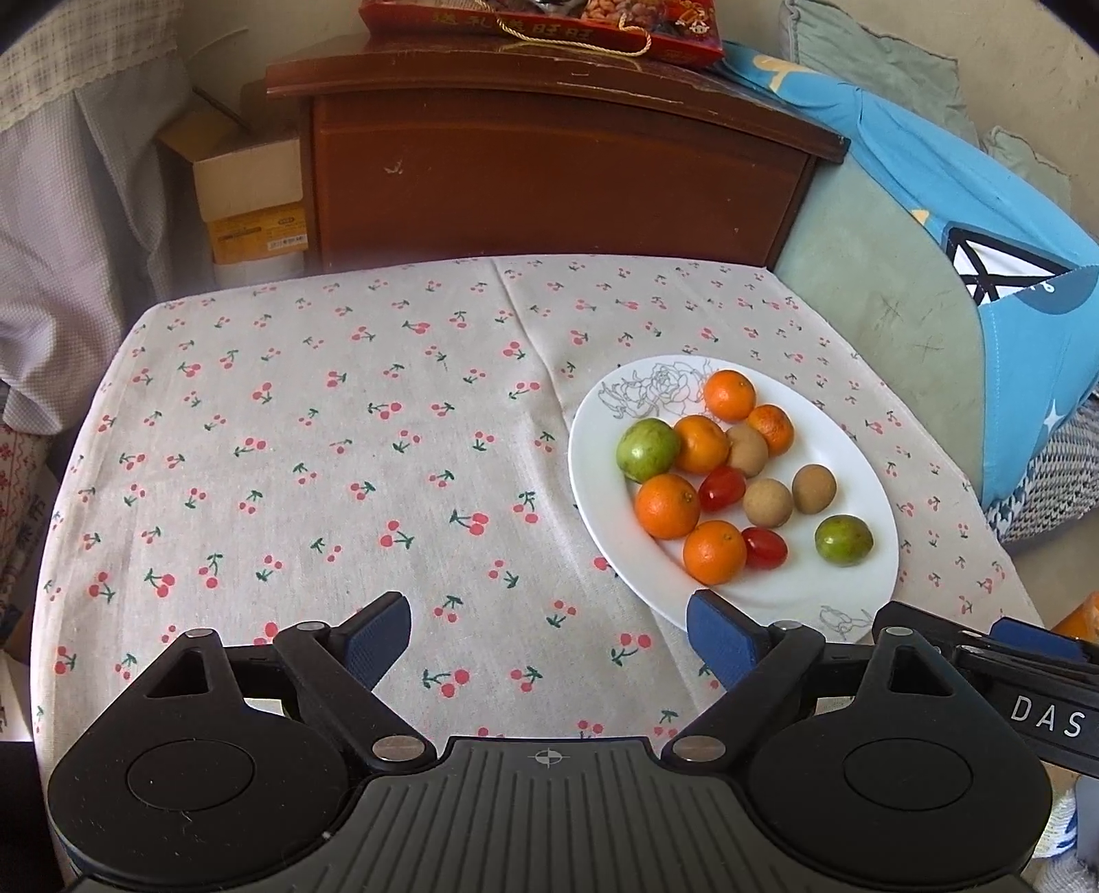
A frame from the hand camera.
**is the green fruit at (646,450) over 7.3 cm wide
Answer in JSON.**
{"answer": false}

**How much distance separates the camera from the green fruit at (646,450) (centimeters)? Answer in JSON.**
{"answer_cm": 24.2}

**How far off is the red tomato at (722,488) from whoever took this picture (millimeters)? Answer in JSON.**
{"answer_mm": 250}

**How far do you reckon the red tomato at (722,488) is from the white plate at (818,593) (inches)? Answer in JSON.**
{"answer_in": 3.0}

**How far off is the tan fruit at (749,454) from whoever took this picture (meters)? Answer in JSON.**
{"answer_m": 0.261}

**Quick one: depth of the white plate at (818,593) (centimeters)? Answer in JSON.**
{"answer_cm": 23.2}

